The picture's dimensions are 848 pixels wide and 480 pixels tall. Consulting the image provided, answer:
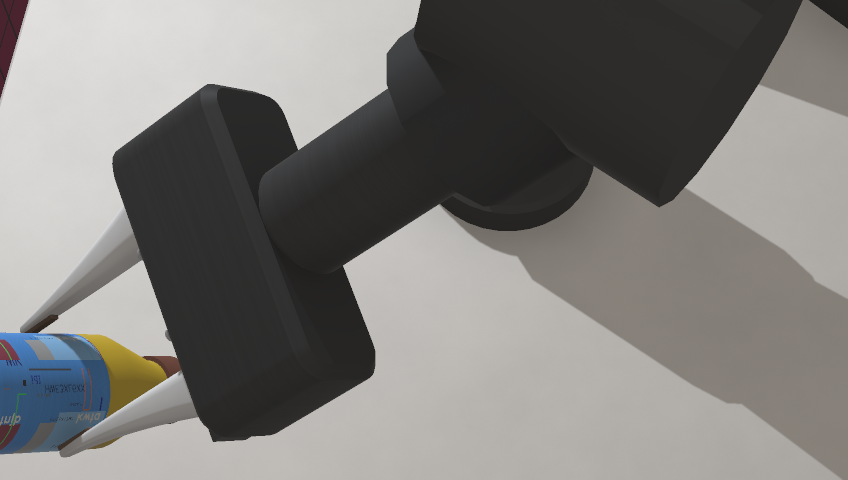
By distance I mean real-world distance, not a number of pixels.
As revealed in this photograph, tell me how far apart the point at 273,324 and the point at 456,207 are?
53.2 cm

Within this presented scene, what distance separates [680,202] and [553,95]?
63.0 centimetres

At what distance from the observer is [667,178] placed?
0.583m

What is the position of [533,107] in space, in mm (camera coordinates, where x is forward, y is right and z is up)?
(594, 35, 43)

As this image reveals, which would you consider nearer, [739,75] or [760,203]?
[739,75]

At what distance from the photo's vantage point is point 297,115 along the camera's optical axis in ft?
4.017

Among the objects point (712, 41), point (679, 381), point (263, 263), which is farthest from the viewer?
point (679, 381)

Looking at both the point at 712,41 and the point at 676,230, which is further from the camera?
the point at 676,230

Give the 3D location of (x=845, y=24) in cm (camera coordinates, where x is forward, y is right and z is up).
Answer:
(125.2, 28.6, 14.6)

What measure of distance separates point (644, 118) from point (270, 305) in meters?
0.162

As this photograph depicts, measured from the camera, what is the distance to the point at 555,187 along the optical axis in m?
1.166

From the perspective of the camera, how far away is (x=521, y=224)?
118.0 cm

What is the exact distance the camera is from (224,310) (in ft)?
2.192

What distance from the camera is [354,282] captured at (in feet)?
3.861

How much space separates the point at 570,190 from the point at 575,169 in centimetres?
1.4

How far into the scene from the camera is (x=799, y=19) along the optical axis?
4.123 ft

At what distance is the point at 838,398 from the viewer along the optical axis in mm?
1148

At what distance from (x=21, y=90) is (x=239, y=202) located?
60.4 cm

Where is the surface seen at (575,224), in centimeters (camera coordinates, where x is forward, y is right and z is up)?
(119.4, 9.8, 1.0)

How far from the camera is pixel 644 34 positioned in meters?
0.564

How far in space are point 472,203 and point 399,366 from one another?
0.369 feet

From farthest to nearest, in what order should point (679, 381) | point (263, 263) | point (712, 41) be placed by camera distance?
point (679, 381), point (263, 263), point (712, 41)

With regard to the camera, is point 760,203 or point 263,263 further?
point 760,203
